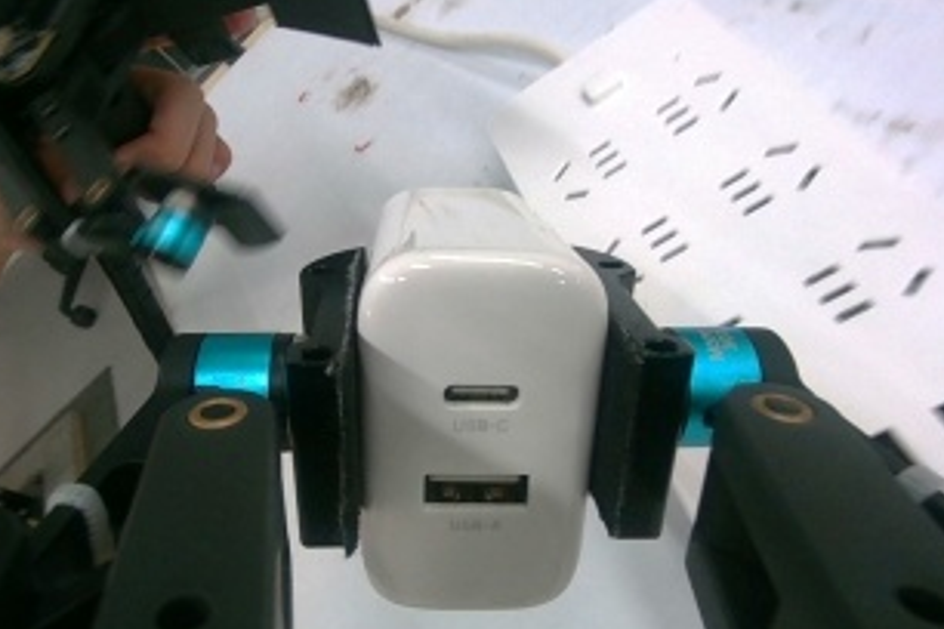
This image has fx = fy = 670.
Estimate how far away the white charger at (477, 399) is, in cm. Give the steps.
True span ≈ 3.3 cm
Edges: (362, 399), (596, 399)
Span in the image = 596 − 362 = 234 px
Distance = focal length × true span / span in the image = 670 × 3.3 / 234 = 9.4 cm
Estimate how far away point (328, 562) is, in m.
0.242
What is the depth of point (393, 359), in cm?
9.2
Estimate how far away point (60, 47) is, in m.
0.201
